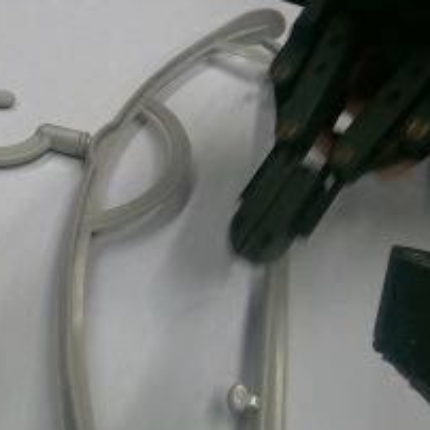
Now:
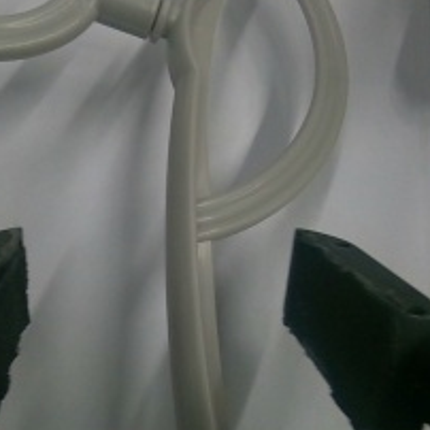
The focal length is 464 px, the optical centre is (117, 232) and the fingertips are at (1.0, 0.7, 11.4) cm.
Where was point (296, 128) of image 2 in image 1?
[153, 182]
